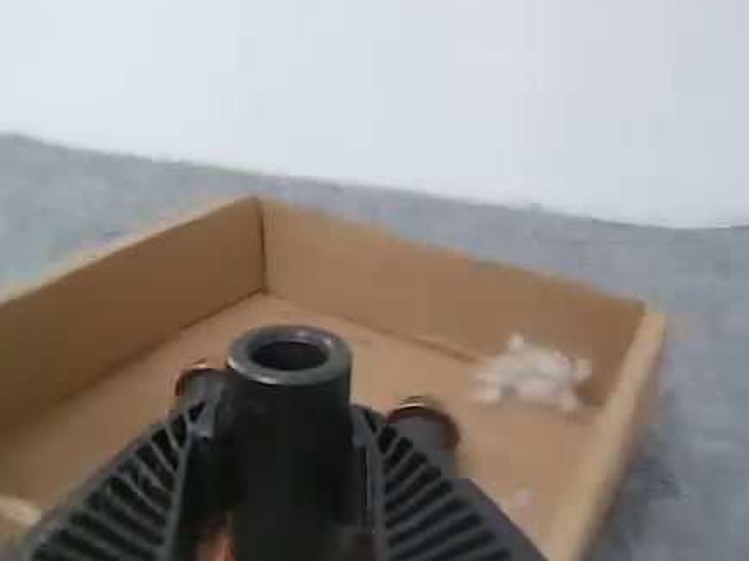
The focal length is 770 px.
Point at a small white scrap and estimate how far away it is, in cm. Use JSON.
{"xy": [532, 374], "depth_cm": 23.8}
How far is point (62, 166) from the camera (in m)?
0.435
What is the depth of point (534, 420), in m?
0.233
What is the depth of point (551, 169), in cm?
40.2
